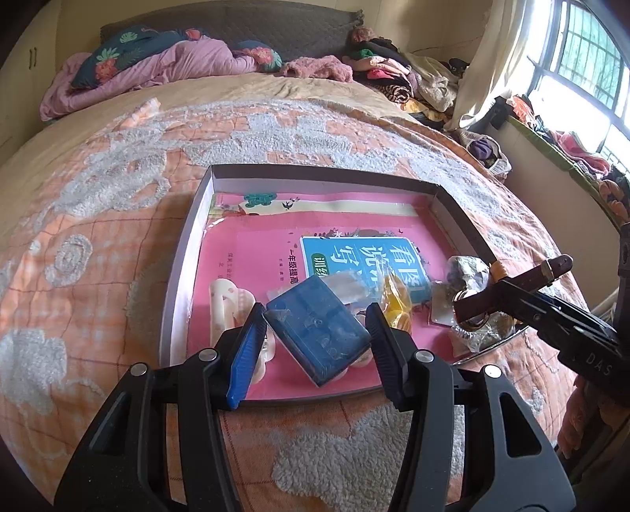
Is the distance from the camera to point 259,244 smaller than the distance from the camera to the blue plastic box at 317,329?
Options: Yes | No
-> No
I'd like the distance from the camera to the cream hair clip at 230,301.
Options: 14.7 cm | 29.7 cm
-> 14.7 cm
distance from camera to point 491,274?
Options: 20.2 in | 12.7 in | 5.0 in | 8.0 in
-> 8.0 in
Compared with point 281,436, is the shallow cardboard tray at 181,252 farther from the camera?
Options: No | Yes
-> Yes
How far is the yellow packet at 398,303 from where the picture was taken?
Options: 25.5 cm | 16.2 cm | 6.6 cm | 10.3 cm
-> 16.2 cm
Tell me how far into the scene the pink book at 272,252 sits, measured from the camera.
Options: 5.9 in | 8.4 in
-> 8.4 in
